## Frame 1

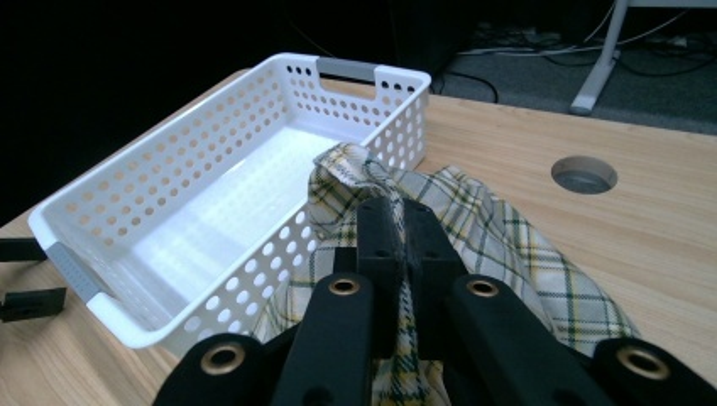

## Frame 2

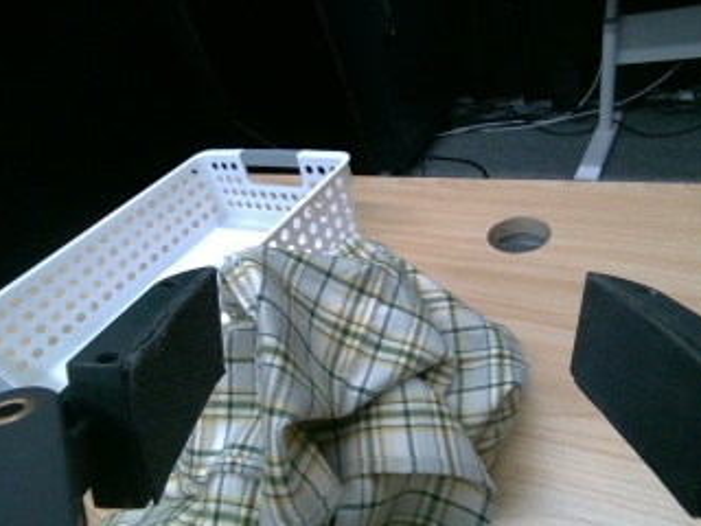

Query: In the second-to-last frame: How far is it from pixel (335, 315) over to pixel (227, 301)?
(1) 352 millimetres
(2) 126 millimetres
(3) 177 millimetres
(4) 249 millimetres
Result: 3
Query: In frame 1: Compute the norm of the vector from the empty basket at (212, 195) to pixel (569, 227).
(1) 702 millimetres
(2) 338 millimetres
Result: 2
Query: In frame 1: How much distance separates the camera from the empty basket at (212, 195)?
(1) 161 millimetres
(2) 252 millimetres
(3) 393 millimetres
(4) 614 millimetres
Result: 3
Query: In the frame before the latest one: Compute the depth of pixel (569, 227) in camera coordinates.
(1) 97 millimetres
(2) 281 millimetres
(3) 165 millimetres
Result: 2
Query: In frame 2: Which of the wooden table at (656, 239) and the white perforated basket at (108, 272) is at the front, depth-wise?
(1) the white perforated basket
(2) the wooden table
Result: 2
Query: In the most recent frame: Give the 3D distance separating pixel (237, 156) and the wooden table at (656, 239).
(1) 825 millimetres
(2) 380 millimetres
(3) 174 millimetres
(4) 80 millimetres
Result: 2
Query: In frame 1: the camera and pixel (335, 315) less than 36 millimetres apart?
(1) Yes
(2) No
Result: 2
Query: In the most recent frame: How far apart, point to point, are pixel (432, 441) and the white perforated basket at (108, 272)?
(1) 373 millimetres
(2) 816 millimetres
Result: 1
